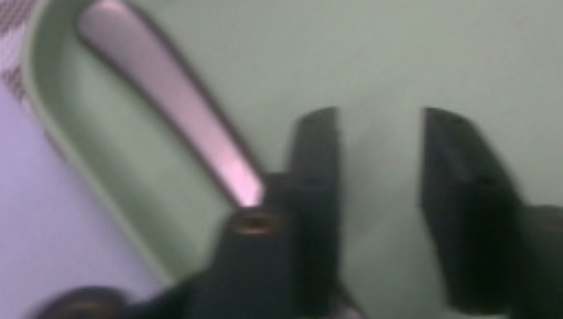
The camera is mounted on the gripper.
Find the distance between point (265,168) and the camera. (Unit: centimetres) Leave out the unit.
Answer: 12.7
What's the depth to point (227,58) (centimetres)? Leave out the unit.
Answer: 13.6
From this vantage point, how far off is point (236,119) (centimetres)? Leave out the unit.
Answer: 13.1
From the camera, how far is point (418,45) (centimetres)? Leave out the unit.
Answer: 13.4
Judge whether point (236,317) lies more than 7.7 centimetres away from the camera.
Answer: no
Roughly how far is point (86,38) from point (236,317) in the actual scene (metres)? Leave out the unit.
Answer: 0.109
